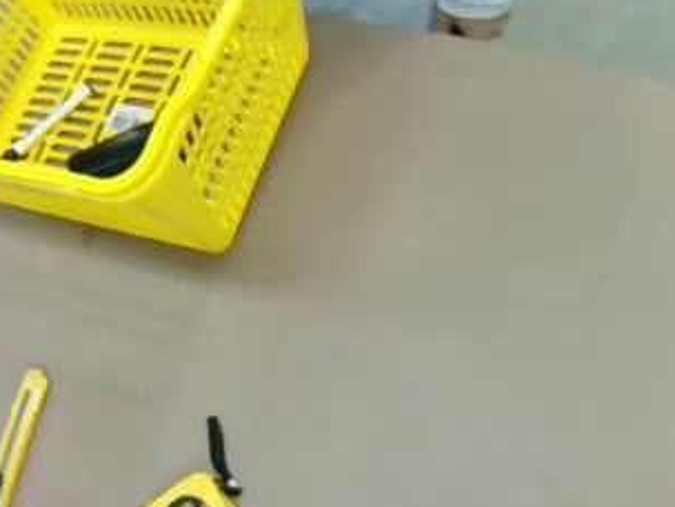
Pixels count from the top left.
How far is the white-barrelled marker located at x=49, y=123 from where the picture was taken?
26.9 in
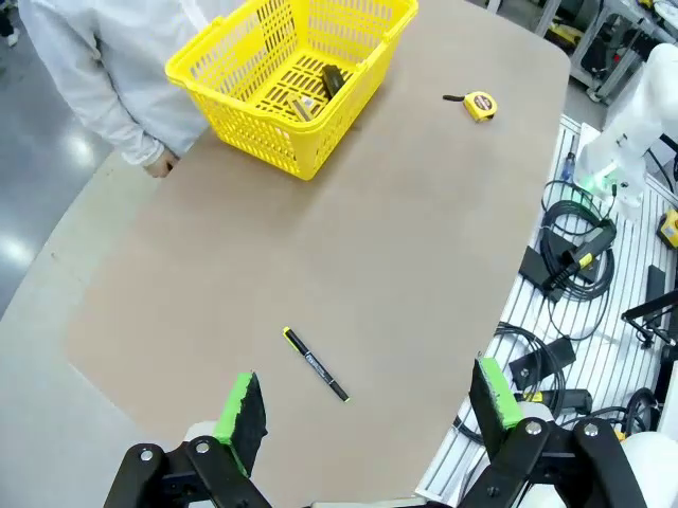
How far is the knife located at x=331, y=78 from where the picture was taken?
24.8 in
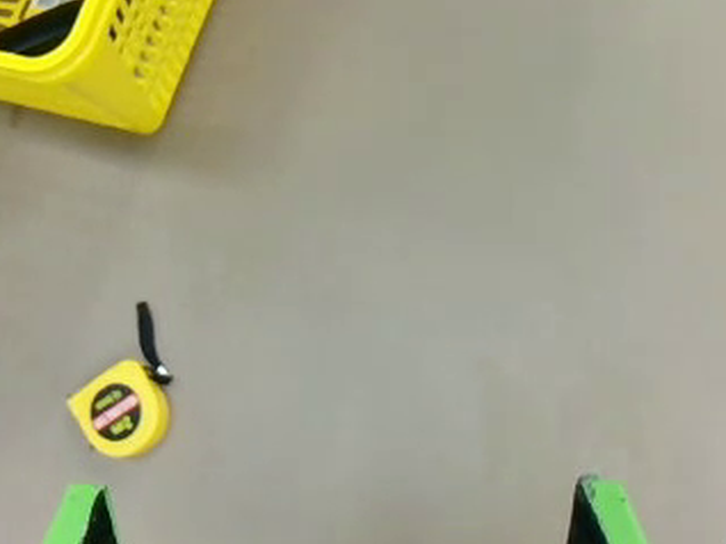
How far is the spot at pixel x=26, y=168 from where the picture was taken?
23.7 in
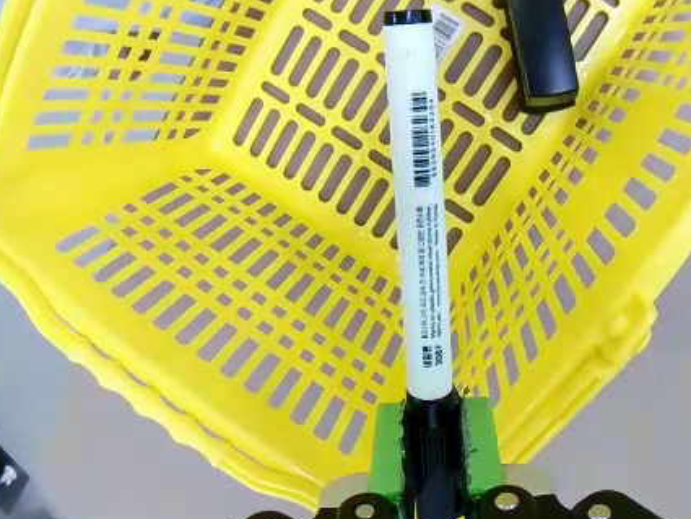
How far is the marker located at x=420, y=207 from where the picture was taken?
4.6 in
